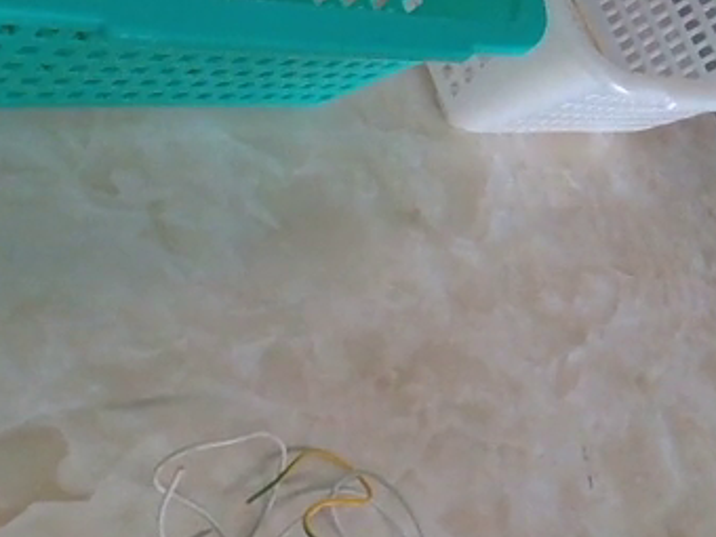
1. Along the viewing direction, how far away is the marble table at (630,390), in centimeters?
About 45.0 cm
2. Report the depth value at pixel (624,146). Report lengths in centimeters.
About 55.6 cm
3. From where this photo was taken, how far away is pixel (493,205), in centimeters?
About 44.2 cm
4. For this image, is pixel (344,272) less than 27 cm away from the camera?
No
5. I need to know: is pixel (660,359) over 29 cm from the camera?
Yes
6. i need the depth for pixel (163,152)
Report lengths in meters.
About 0.324 m
